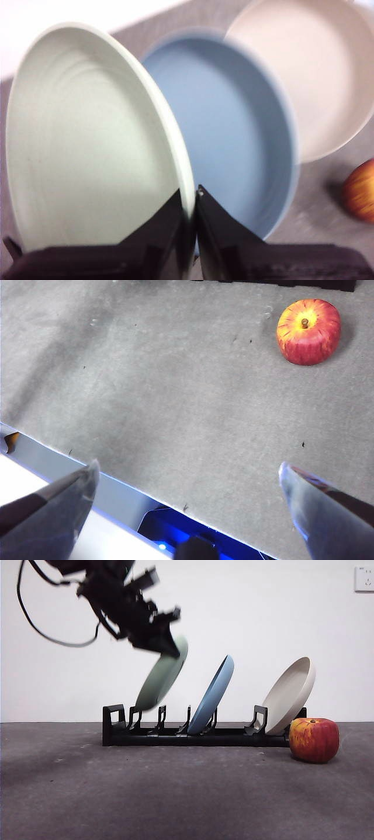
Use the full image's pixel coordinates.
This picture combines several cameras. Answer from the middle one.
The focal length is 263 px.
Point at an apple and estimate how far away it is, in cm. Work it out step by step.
Pixel: (308, 331)
Edges: (308, 298), (308, 365)
Apparent span = 365 - 298 = 67 px
True span ≈ 7.5 cm
Distance = focal length × true span / apparent span = 263 × 7.5 / 67 = 29.4 cm
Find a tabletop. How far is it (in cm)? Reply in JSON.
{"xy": [175, 385], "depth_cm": 39.7}
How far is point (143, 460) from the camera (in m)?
0.375
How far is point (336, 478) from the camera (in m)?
0.285
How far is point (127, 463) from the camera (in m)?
0.382
